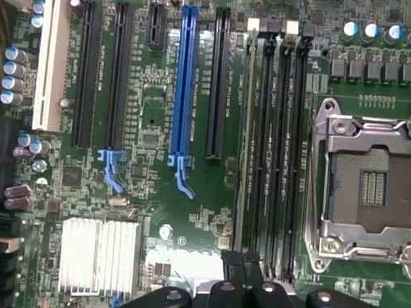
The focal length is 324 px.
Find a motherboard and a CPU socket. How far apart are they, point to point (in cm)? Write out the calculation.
Motherboard: at (153, 115), depth ≈ 19.8 cm
CPU socket: at (374, 187), depth ≈ 18.8 cm
Offset in the image plane ≈ 13.8 cm
Depth offset = 19.8 - 18.8 = 1.0 cm
Distance = √(offset in the image plane² + depth offset²) = √(13.8² + 1.0²) = 13.8 cm
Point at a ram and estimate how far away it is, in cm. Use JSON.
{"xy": [247, 147], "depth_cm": 19.2}
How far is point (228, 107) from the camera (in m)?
0.196
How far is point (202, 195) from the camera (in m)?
0.194
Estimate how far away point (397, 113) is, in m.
0.192
